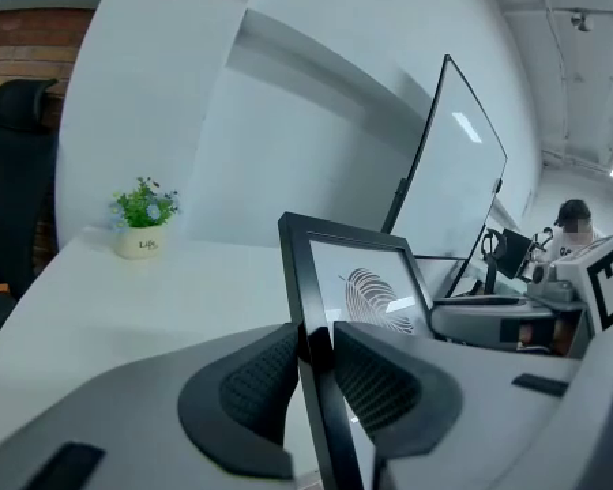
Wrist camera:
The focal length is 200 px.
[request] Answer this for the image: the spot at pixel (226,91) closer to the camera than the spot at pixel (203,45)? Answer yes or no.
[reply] no
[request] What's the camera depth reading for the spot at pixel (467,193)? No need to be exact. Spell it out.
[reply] ninety-nine centimetres
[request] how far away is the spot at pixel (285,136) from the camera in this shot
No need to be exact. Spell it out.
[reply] seventy-four centimetres
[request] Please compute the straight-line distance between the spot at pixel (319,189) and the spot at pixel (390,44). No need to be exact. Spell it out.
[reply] seventy-one centimetres
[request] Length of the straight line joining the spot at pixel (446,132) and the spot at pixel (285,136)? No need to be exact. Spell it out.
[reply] sixty-nine centimetres
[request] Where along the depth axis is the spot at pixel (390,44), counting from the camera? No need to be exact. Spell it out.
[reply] fifty-six centimetres
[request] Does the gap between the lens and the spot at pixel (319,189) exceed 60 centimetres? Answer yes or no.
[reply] yes
